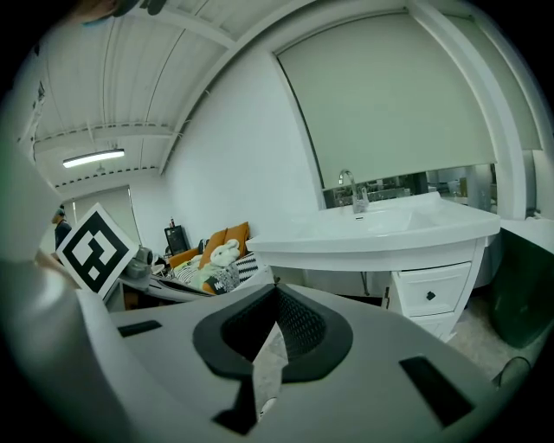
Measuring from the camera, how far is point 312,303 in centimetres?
7.4

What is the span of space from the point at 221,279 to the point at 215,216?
1108 millimetres

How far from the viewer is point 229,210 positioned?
150.7 cm

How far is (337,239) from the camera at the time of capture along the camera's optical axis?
0.39m

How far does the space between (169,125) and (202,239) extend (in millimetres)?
2289

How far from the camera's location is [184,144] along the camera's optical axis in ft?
6.28

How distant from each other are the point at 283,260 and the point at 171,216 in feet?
13.36

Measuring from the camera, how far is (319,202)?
0.94m

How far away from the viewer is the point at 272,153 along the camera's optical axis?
3.301 ft

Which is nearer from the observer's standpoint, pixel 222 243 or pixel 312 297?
pixel 312 297

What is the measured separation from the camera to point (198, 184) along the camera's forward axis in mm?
1828

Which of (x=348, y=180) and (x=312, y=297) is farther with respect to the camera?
(x=348, y=180)

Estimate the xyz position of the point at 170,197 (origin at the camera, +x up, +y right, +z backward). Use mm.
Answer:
(619, -2887, -2984)

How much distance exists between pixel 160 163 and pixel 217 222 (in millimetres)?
2962

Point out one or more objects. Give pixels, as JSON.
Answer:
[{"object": "dark knob", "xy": [430, 294]}]

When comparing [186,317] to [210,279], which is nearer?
[186,317]

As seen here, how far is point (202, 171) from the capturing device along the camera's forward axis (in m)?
1.70

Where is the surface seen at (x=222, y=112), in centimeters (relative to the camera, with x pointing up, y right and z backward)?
(126.7, -61.7, -120.9)
